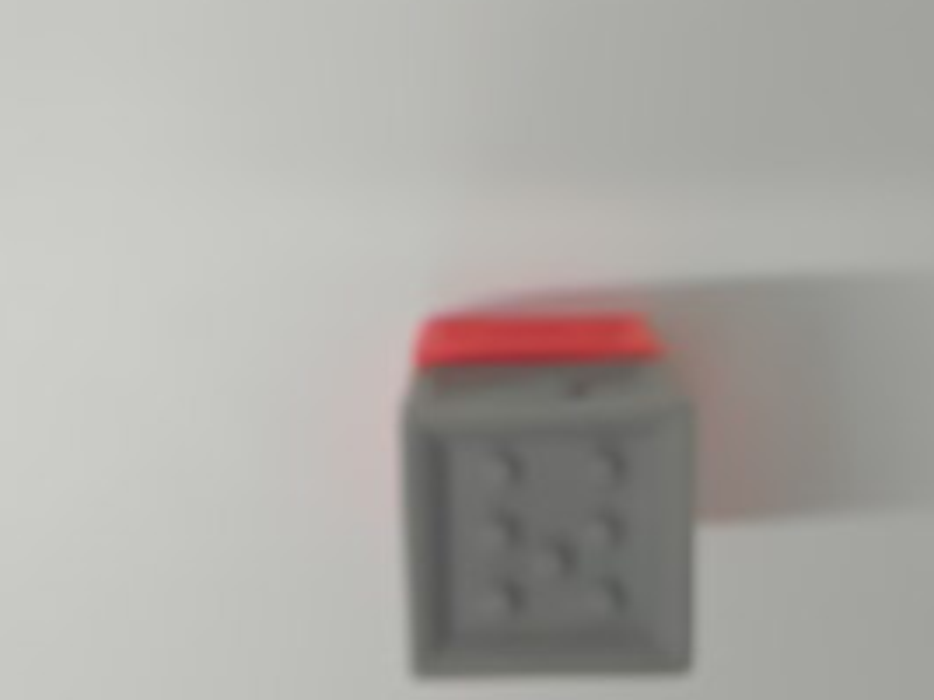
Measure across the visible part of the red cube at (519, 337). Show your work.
Real size ≈ 5.5 cm
Endpoints: (417, 341), (655, 333)
Size in pixels = sqrt((655 - 417)^2 + (341 - 333)^2) = 238 px
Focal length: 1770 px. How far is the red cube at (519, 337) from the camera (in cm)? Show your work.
Distance from the camera = focal length * real size / size in pixels = 1770 * 5.5 / 238 = 40.9 cm
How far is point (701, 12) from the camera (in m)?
0.41
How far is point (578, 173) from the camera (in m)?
0.42
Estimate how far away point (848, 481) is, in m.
0.43
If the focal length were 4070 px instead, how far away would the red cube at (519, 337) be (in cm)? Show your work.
Distance from the camera = focal length * real size / size in pixels = 4070 * 5.5 / 238 = 94.1 cm
